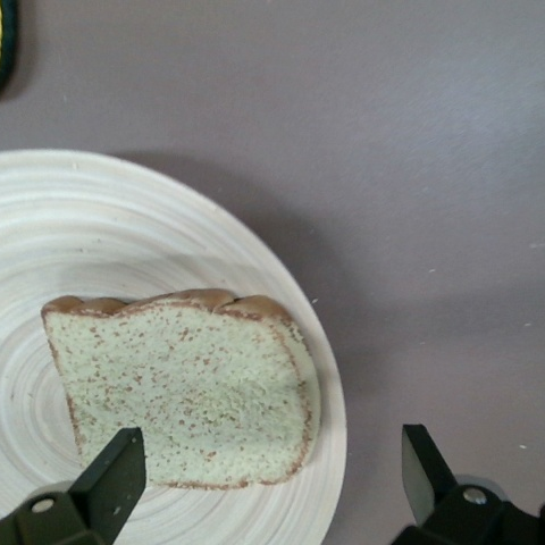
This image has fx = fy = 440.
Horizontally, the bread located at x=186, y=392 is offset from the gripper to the left.
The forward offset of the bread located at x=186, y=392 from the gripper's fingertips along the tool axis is 74 mm.
